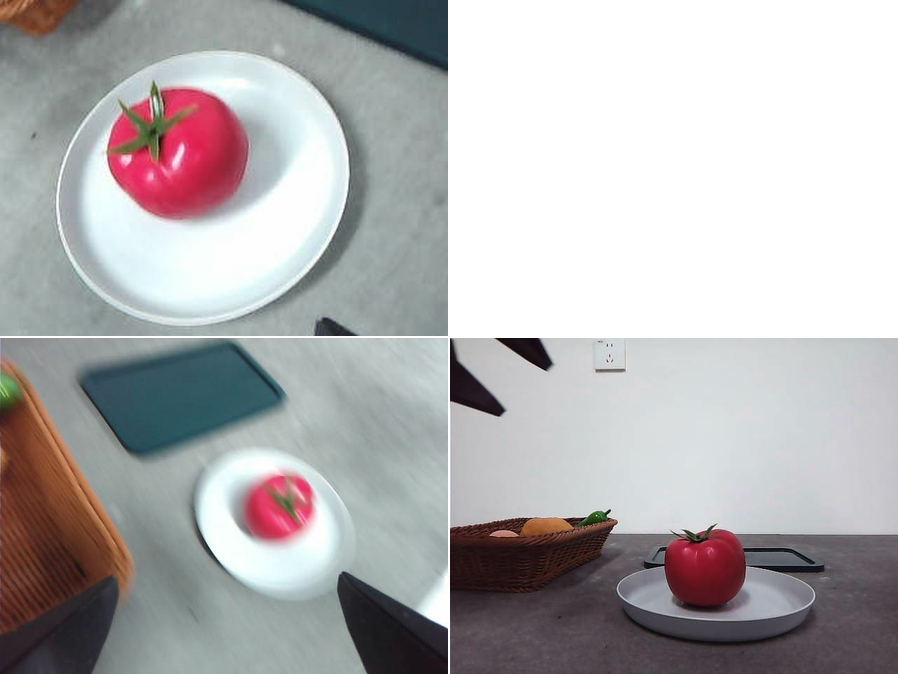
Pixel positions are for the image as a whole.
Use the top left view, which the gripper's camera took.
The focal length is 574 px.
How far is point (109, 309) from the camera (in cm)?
36.1
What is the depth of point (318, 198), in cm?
34.1
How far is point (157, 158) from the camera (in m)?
0.321
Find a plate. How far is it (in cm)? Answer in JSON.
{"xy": [259, 241], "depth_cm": 34.5}
